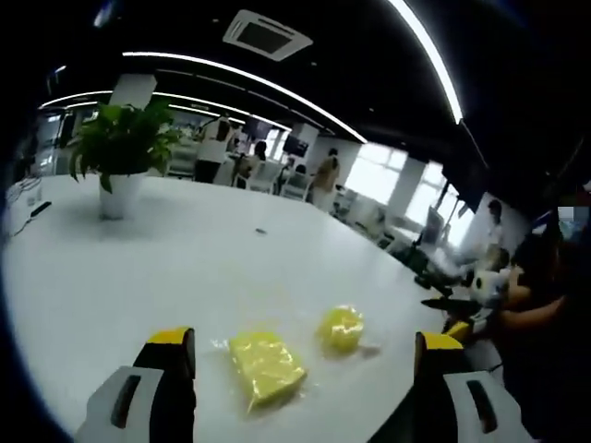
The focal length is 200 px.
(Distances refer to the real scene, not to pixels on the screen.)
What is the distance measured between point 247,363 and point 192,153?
315.2cm

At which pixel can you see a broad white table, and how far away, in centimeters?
(139,267), 26.5 centimeters

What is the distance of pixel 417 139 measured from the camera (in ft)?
11.685

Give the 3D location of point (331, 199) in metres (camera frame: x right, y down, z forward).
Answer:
(0.581, -0.960, 4.432)

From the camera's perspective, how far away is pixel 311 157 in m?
6.550

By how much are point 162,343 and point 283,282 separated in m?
0.360

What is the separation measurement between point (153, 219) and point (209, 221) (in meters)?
0.180

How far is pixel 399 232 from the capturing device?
2.207 meters

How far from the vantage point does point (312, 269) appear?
53.4cm

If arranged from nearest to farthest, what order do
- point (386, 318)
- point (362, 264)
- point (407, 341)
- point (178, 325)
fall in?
point (178, 325) → point (407, 341) → point (386, 318) → point (362, 264)

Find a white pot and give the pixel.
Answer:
[121, 196]

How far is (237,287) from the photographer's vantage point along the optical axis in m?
0.352

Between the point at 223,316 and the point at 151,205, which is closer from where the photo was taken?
the point at 223,316

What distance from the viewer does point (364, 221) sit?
503.5 cm

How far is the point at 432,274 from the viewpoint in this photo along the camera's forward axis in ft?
2.726

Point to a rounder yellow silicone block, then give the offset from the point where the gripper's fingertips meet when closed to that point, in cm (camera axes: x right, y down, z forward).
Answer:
(340, 327), offset (5.9, 9.0, 17.3)

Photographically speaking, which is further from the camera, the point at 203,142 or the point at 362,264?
the point at 203,142

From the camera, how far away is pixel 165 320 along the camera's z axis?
0.693 ft

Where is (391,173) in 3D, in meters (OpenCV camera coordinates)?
(2.334, -1.876, 4.780)

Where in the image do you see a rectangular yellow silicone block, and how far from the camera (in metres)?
[265,366], 0.186 metres

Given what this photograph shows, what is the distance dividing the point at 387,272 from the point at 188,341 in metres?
0.754
